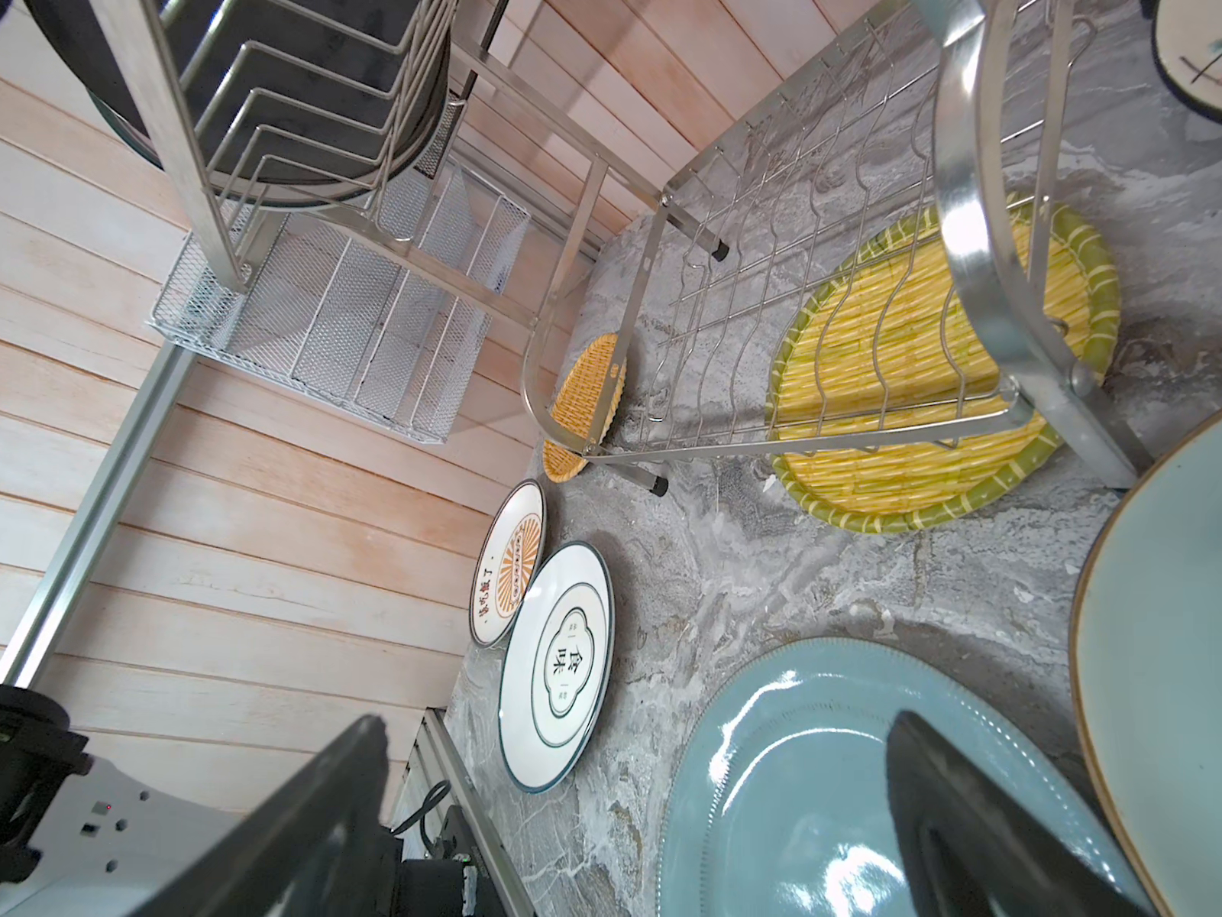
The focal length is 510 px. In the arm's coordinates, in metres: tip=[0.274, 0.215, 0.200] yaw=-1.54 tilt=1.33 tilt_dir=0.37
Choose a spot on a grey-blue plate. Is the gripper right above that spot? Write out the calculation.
Grey-blue plate: at (779, 826)
Where the gripper would land: (1052, 815)
Error right in the picture ≈ -0.115 m
Error up in the picture ≈ 0.005 m (measured parallel to the ground, though from here the point appears below the landing spot)
Picture right, in the arm's axes = (cos(yaw), sin(yaw)) = (cos(-1.54), sin(-1.54)) = (0.031, -1.000)
Picture up, in the arm's axes = (-sin(yaw), cos(yaw)) = (1.000, 0.031)
Move = error right · picture right + error up · picture up = -0.115 · (0.031, -1.000) + 0.005 · (1.000, 0.031) = (0.001, 0.115) m
Target = tip + move = (0.274, 0.215) + (0.001, 0.115) = (0.275, 0.330) m
Distance to move = √(0.001² + 0.115²) = 0.115 m
Lined up (within 0.02 m)? 0.115 ≥ 0.02, so no
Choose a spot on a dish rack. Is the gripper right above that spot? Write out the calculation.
Dish rack: at (891, 135)
Where the gripper would land: (1052, 815)
Error right in the picture ≈ 0.079 m (measured parallel to the ground, though from here the point appears left of the landing spot)
Error up in the picture ≈ 0.375 m
Picture right, in the arm's axes = (cos(yaw), sin(yaw)) = (cos(-1.54), sin(-1.54)) = (0.031, -1.000)
Picture up, in the arm's axes = (-sin(yaw), cos(yaw)) = (1.000, 0.031)
Move = error right · picture right + error up · picture up = 0.079 · (0.031, -1.000) + 0.375 · (1.000, 0.031) = (0.377, -0.067) m
Target = tip + move = (0.274, 0.215) + (0.377, -0.067) = (0.651, 0.148) m
Distance to move = √(0.377² + (-0.067)²) = 0.383 m
Lined up (within 0.02 m)? 0.383 ≥ 0.02, so no
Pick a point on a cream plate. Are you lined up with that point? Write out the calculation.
Cream plate: at (560, 651)
Where the gripper would land: (1052, 815)
Error right in the picture ≈ -0.346 m
Error up in the picture ≈ 0.151 m
Picture right, in the arm's axes = (cos(yaw), sin(yaw)) = (cos(-1.54), sin(-1.54)) = (0.031, -1.000)
Picture up, in the arm's axes = (-sin(yaw), cos(yaw)) = (1.000, 0.031)
Move = error right · picture right + error up · picture up = -0.346 · (0.031, -1.000) + 0.151 · (1.000, 0.031) = (0.140, 0.351) m
Target = tip + move = (0.274, 0.215) + (0.140, 0.351) = (0.414, 0.566) m
Distance to move = √(0.140² + 0.351²) = 0.378 m
Lined up (within 0.02 m)? 0.378 ≥ 0.02, so no
